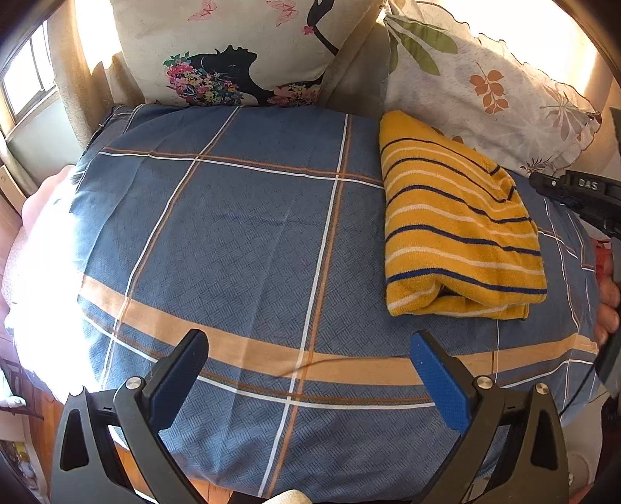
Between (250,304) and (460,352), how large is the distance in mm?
210

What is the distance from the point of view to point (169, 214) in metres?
0.235

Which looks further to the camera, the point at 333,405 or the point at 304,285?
the point at 304,285

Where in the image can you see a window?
[27, 78]

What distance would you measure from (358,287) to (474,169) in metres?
0.202

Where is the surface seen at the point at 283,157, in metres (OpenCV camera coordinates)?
(-0.032, -0.130, 0.280)

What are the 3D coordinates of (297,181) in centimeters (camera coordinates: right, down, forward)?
(-1.3, -9.2, 26.5)

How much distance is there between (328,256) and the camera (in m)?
0.224

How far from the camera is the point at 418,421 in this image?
0.524 ft

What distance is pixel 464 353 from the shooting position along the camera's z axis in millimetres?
189

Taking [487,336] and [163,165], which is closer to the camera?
[487,336]

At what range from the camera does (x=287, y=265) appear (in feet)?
0.716

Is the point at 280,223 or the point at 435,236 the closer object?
the point at 435,236

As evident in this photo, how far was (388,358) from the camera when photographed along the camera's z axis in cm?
18.6

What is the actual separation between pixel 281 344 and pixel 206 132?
315 millimetres

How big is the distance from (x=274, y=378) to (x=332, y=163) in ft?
0.814

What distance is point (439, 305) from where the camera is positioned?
18.9cm

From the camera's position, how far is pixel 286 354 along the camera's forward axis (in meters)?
0.182

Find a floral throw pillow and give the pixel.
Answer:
(233,50)
